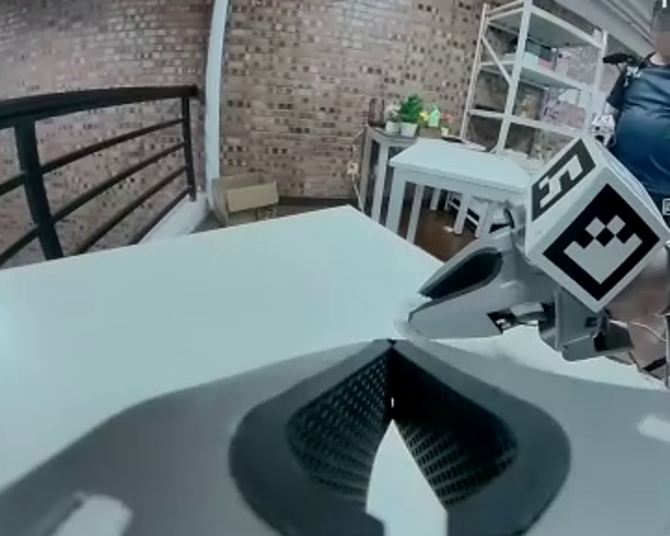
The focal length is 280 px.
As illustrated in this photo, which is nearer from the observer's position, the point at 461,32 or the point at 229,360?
the point at 229,360

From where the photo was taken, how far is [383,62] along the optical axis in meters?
1.815

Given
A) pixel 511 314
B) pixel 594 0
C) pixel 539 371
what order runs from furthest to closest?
pixel 594 0 > pixel 539 371 > pixel 511 314

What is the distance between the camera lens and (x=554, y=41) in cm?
143.8

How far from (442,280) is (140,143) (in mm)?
2692

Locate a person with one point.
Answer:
[663, 117]

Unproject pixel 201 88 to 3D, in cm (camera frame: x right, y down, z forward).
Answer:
(-108.8, -130.6, 183.5)

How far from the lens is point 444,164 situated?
1.017 metres

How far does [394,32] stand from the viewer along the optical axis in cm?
167.8

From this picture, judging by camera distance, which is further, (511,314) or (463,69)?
(463,69)

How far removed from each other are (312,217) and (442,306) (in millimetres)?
357

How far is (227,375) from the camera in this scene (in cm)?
24.5

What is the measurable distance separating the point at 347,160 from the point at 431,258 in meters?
2.057

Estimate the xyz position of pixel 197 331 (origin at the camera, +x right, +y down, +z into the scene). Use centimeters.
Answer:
(-13.9, 6.6, 28.5)

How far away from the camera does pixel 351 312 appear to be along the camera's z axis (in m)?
0.319

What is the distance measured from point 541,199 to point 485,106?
8.790 feet

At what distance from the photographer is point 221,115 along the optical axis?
196.9 cm

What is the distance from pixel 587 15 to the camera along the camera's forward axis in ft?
4.686
